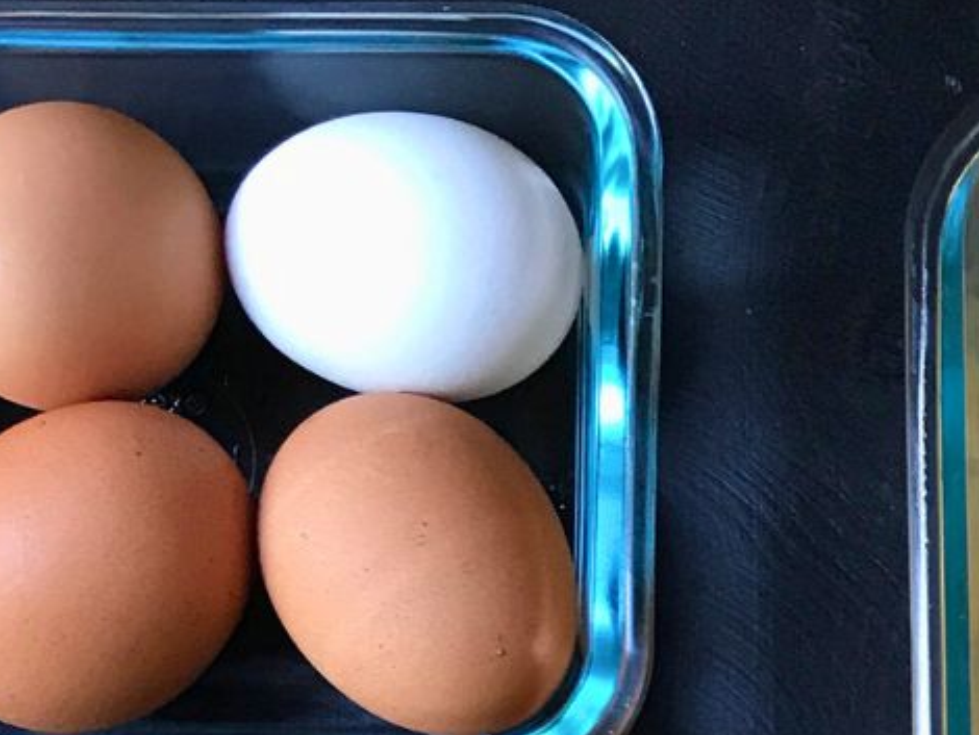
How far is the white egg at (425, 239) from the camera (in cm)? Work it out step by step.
Endpoints: (226, 257), (585, 257)
Actual size ≈ 5.6 cm
Size in the image = 585 - 226 = 359 px
Focal length ≈ 4290 px
Distance = focal length × actual size / size in the image = 4290 × 5.6 / 359 = 66.9 cm
